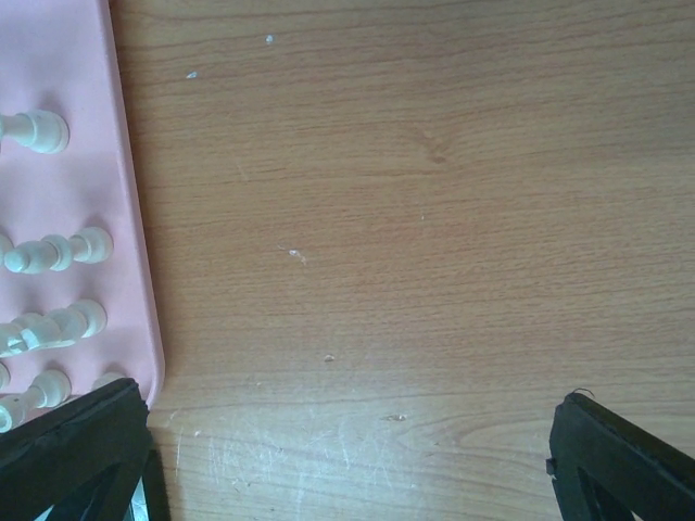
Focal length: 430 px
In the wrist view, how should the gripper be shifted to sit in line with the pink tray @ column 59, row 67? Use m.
left by 0.127 meters, up by 0.068 meters

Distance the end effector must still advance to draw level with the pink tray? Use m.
0.124 meters

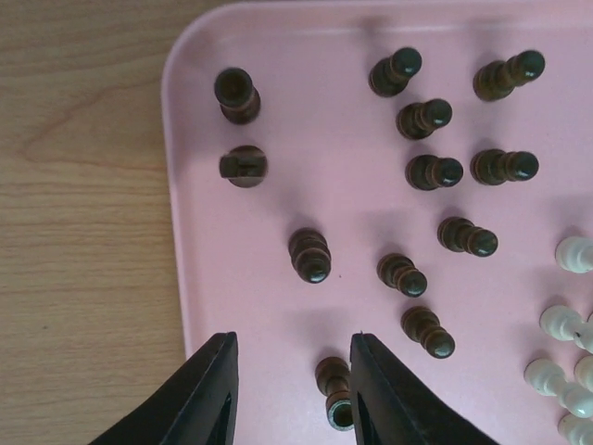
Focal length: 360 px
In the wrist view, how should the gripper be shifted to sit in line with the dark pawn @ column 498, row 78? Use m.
right by 0.080 meters, up by 0.064 meters

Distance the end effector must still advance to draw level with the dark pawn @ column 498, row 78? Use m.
0.082 meters

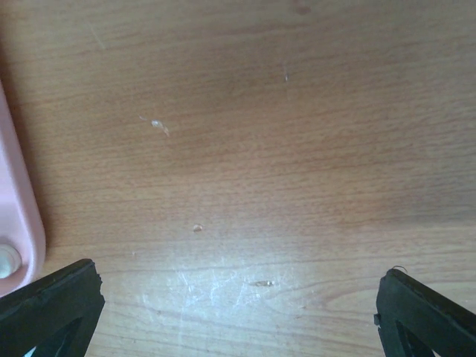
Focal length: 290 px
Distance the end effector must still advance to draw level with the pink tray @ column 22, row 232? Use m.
0.045 meters

